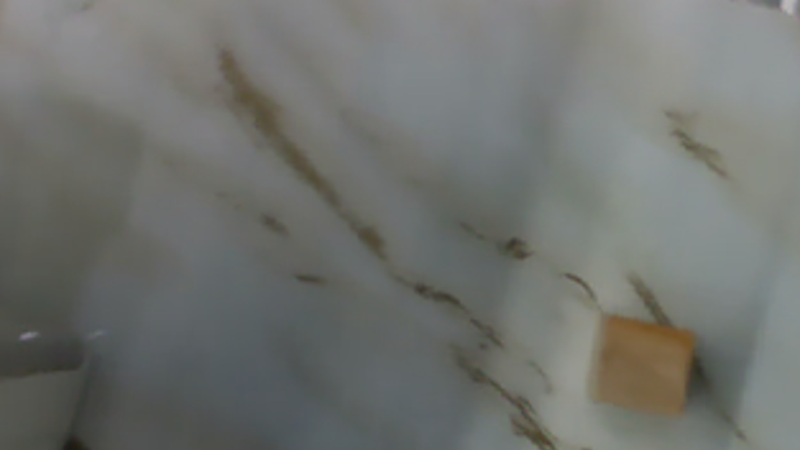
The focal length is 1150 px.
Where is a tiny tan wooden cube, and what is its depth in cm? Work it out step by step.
Location: (645, 354)
Edges: (596, 357), (689, 375)
Size in pixels = sqrt((689 - 596)**2 + (375 - 357)**2) = 95 px
Real size ~ 3.5 cm
Distance = focal length * real size / size in pixels = 1150 * 3.5 / 95 = 42.4 cm
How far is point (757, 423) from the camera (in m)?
0.42
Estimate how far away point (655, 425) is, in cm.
42.0
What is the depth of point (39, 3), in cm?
44.1
